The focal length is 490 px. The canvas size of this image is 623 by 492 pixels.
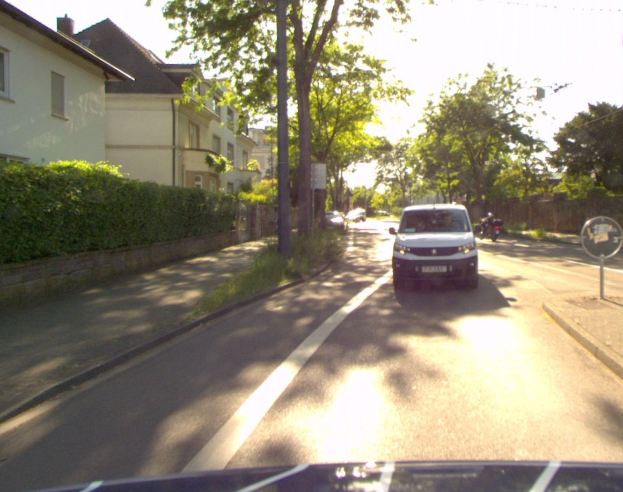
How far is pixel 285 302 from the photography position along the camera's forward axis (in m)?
9.92

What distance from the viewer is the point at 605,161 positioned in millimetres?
31033

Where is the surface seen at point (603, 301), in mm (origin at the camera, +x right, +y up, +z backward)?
(4633, -899, -7122)

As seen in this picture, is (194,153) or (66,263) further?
(194,153)

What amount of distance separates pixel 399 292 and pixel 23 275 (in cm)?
655

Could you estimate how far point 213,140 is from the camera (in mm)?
35740

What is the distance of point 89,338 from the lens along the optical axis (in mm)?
7011

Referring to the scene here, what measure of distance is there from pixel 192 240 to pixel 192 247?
0.88ft

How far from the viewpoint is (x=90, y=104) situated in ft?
64.1

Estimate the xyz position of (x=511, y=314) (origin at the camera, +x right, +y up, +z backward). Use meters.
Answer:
(3.28, -1.12, -7.58)

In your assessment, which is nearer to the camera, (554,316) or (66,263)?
(554,316)

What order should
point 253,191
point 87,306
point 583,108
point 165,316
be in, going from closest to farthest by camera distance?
point 165,316 → point 87,306 → point 583,108 → point 253,191

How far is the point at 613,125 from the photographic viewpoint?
31.2 meters

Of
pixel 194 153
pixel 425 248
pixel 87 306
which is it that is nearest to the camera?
pixel 87 306

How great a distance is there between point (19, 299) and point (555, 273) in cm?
1152

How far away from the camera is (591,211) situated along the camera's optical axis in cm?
2568

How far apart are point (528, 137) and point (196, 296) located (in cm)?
3123

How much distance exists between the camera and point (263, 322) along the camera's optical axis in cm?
803

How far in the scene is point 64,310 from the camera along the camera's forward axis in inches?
344

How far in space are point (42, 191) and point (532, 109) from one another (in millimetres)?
36379

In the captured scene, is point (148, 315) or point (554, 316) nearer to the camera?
point (554, 316)

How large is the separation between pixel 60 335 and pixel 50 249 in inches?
91.8

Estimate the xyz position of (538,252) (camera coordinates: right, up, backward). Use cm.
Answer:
(935, -28, -1875)
